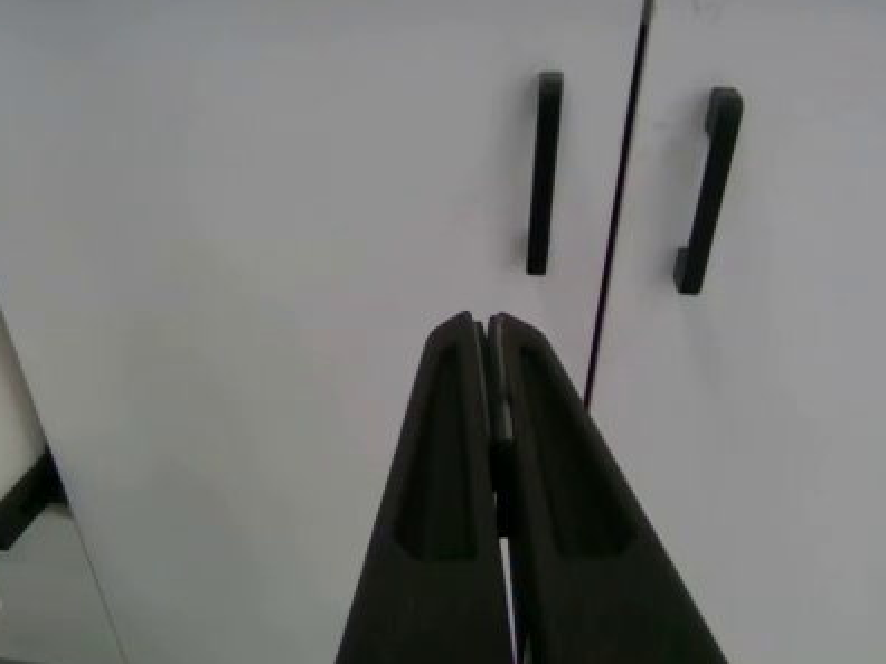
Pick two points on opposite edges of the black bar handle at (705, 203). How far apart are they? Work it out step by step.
Actual span ≈ 11.3 cm
Edge pixels: (687, 292), (729, 89)
Span in pixels = √((729 - 687)² + (292 - 89)²) = 207 px
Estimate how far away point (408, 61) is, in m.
0.38
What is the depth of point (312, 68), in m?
0.39
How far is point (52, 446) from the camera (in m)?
0.56
